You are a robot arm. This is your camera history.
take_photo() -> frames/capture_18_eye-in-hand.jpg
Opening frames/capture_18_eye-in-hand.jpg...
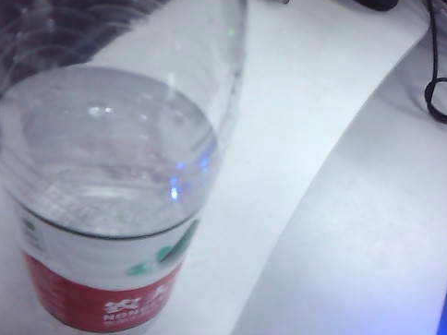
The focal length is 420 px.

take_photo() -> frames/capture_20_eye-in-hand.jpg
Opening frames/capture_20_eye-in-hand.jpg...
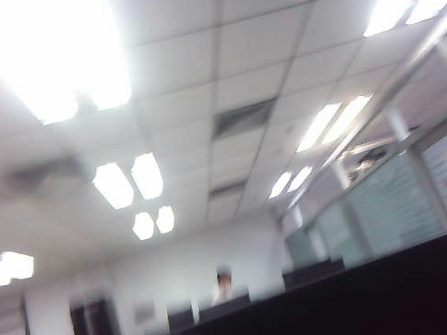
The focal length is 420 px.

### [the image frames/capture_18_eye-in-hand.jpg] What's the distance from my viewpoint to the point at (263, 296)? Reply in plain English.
The point at (263, 296) is at a depth of 28.9 cm.

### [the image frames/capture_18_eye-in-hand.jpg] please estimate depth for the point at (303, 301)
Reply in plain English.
The depth of the point at (303, 301) is 29.5 cm.

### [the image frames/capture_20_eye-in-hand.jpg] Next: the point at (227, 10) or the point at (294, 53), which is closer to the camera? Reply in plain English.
Comparing the point at (227, 10) with the point at (294, 53), the nearer to the camera is the point at (227, 10).

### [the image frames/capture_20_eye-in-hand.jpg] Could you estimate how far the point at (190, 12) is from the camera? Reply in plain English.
The camera is separated from the point at (190, 12) by 226.7 cm.

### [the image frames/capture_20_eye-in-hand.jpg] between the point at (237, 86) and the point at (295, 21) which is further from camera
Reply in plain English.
Given the point at (237, 86) and the point at (295, 21), the farther one from the lens is the point at (237, 86).

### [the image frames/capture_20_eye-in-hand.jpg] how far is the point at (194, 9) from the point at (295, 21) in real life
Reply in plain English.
The Euclidean distance from the point at (295, 21) to the point at (194, 9) measures 74.1 cm.

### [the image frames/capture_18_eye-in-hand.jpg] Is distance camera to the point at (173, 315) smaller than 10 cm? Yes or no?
no

